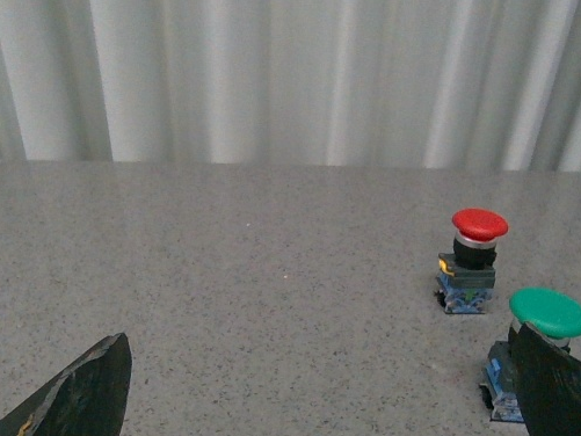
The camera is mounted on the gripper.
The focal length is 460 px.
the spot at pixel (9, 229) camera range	464 mm
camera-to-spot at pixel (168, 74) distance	634 mm
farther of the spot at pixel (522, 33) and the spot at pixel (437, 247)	the spot at pixel (522, 33)
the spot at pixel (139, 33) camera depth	600 mm
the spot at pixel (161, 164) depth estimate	654 mm
